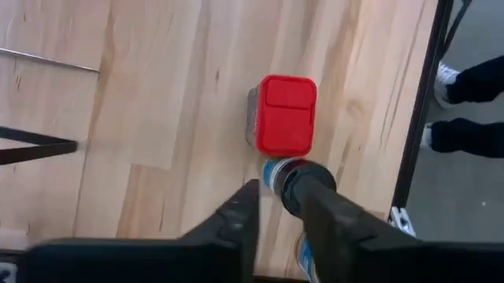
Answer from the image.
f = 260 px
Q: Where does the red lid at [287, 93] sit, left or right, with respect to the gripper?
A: Right.
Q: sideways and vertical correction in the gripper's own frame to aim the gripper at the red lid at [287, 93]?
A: Right by 1.7 cm, up by 2.3 cm.
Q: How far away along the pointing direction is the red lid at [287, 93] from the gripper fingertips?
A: 11.2 cm.
